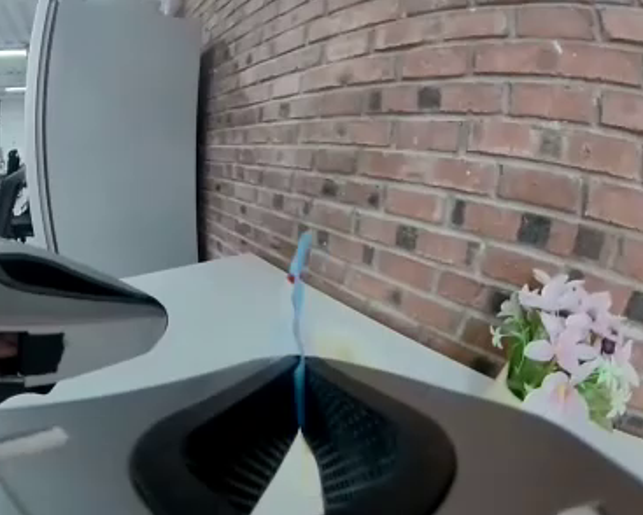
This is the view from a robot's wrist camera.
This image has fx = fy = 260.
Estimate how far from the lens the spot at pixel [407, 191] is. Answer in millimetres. 421 millimetres
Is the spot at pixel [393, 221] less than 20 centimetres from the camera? no
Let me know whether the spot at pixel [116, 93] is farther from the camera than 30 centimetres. yes
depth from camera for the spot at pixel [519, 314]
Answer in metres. 0.278 metres
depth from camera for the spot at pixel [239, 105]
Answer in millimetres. 694 millimetres
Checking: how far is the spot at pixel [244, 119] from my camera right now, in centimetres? 68.7 centimetres
